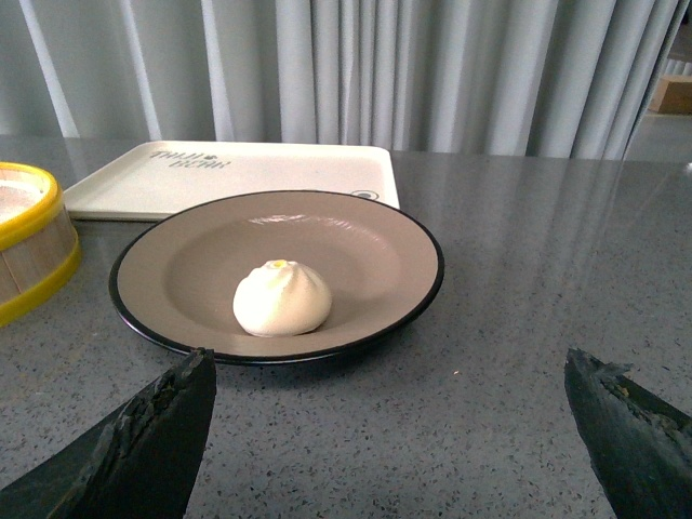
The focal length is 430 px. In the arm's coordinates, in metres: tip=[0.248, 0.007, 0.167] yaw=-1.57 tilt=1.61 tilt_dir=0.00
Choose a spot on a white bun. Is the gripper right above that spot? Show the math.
White bun: pixel (282, 300)
Spot straight below the gripper: below the image
Gap right in the image: about -0.044 m
Gap up in the image: about 0.123 m
Image right, in the arm's axes = (cos(yaw), sin(yaw)) = (cos(-1.57), sin(-1.57)) = (0.001, -1.000)
Image up, in the arm's axes = (-sin(yaw), cos(yaw)) = (1.000, 0.001)
Move = gap right * image right + gap up * image up = -0.044 * (0.001, -1.000) + 0.123 * (1.000, 0.001) = (0.123, 0.044) m
Goal = tip + move = (0.248, 0.007) + (0.123, 0.044) = (0.371, 0.051) m
Distance to move = sqrt(0.123^2 + 0.044^2) = 0.131 m
Lined up (within 0.02 m)? 0.131 >= 0.02, so no
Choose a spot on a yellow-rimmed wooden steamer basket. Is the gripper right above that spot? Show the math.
Yellow-rimmed wooden steamer basket: pixel (27, 243)
Spot straight below the gripper: below the image
Gap right in the image: about -0.244 m
Gap up in the image: about 0.206 m
Image right, in the arm's axes = (cos(yaw), sin(yaw)) = (cos(-1.57), sin(-1.57)) = (0.001, -1.000)
Image up, in the arm's axes = (-sin(yaw), cos(yaw)) = (1.000, 0.001)
Move = gap right * image right + gap up * image up = -0.244 * (0.001, -1.000) + 0.206 * (1.000, 0.001) = (0.206, 0.244) m
Goal = tip + move = (0.248, 0.007) + (0.206, 0.244) = (0.454, 0.251) m
Distance to move = sqrt(0.206^2 + 0.244^2) = 0.319 m
Lined up (within 0.02 m)? 0.319 >= 0.02, so no
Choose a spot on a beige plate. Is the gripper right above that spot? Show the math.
Beige plate: pixel (357, 254)
Spot straight below the gripper: below the image
Gap right in the image: about -0.001 m
Gap up in the image: about 0.240 m
Image right, in the arm's axes = (cos(yaw), sin(yaw)) = (cos(-1.57), sin(-1.57)) = (0.001, -1.000)
Image up, in the arm's axes = (-sin(yaw), cos(yaw)) = (1.000, 0.001)
Move = gap right * image right + gap up * image up = -0.001 * (0.001, -1.000) + 0.240 * (1.000, 0.001) = (0.240, 0.001) m
Goal = tip + move = (0.248, 0.007) + (0.240, 0.001) = (0.488, 0.008) m
Distance to move = sqrt(0.240^2 + 0.001^2) = 0.240 m
Lined up (within 0.02 m)? 0.240 >= 0.02, so no
